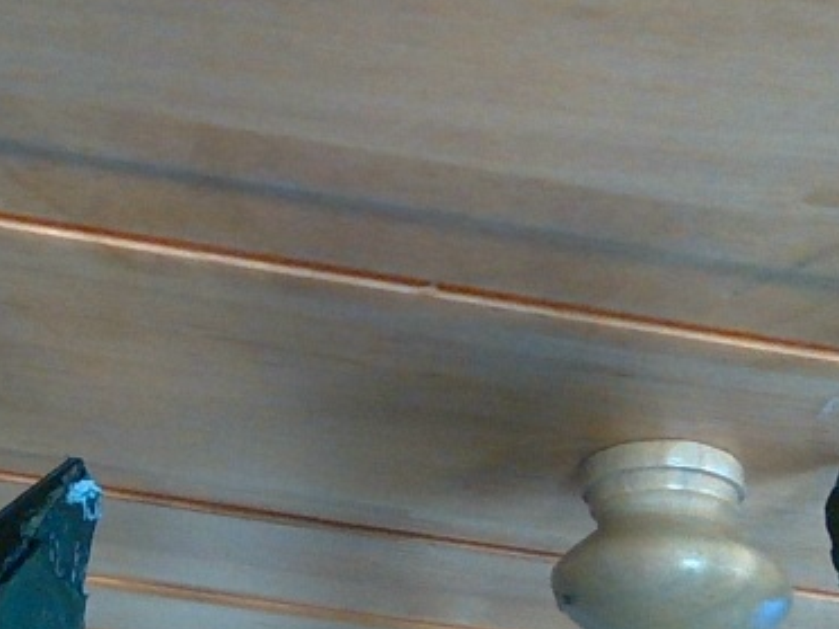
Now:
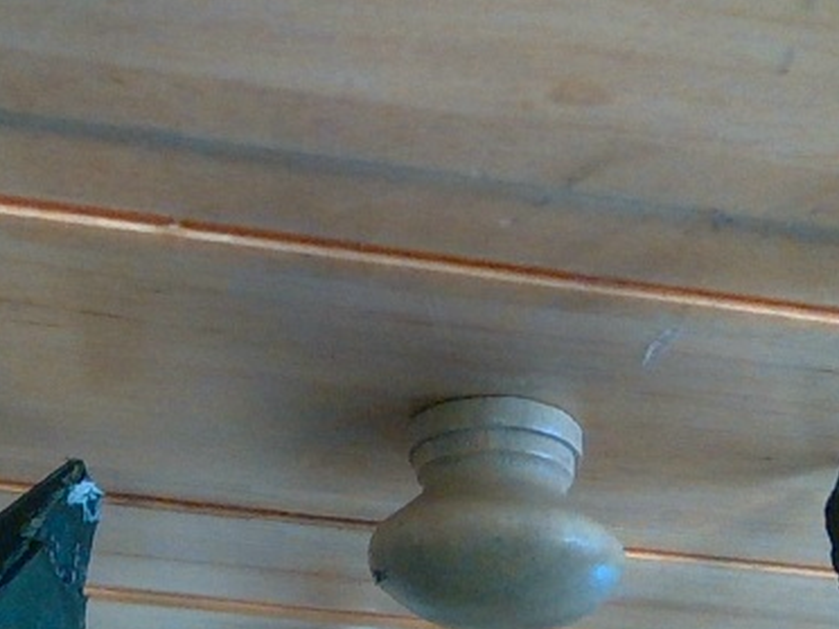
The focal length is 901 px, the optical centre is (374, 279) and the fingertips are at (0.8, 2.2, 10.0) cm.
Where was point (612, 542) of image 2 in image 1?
[782, 578]
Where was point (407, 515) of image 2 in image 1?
[592, 545]
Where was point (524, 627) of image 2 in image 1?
out of view
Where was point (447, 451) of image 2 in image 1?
[627, 487]
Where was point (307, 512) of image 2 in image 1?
[454, 537]
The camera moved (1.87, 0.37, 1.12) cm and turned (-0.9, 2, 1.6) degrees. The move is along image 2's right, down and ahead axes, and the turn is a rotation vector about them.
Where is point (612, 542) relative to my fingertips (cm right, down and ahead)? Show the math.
Same point in image 1: (782, 578)
Lens distortion: small
Corrected for the turn = (782, 578) rotated by (0.9, -2, -1.6) degrees = (751, 547)
Disparity in x = 751 − 612 = 139 px
Pixels from centre = 751 − 374 = 377 px
Depth = (focal length × move right − pixels from centre × move ahead) / disparity = (901 × 1.87 − 377 × 1.12) / 139 = (1684.87 − 422.24) / 139 = 1262.63 / 139 = 9.1 cm
Right of the camera = (x − centre x) × depth / focal length = (612 − 374) × 9.1 / 901 = 2.4 cm
Down from the camera = (y − centre y) × depth / focal length = (542 − 279) × 9.1 / 901 = 2.7 cm
From the fingertips = (right, down, depth) − fingertips = (2.4, 2.7, 9.1) − (0.8, 2.2, 10.0) = (1.6, 0.5, -0.9) cm
Would closing now pinch that exact spot? yes
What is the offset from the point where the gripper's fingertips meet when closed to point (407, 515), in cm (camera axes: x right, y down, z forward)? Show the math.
Same point in image 1: (592, 545)
Lens distortion: small
Corrected for the turn = (592, 545) rotated by (0.9, -2, -1.6) degrees = (565, 522)
Disparity in x = 565 − 407 = 158 px
Pixels from centre = 565 − 374 = 191 px
Depth = (focal length × move right − pixels from centre × move ahead) / disparity = (901 × 1.87 − 191 × 1.12) / 158 = (1684.87 − 213.92) / 158 = 1470.95 / 158 = 9.3 cm
Right of the camera = (x − centre x) × depth / focal length = (407 − 374) × 9.3 / 901 = 0.3 cm
Down from the camera = (y − centre y) × depth / focal length = (515 − 279) × 9.3 / 901 = 2.4 cm
From the fingertips = (right, down, depth) − fingertips = (0.3, 2.4, 9.3) − (0.8, 2.2, 10.0) = (-0.5, 0.2, -0.7) cm
Would closing now pinch that exact spot? yes
